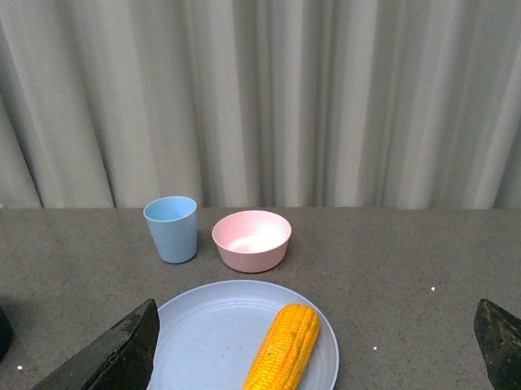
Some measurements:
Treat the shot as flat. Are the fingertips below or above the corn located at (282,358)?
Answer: above
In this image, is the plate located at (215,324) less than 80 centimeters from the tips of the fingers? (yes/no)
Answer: yes
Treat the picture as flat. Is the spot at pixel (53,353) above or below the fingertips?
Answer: below
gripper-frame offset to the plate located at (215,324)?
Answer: 8.4 centimeters to the left, then 27.0 centimeters down, then 26.5 centimeters forward
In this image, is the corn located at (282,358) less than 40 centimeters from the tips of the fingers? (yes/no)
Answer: yes
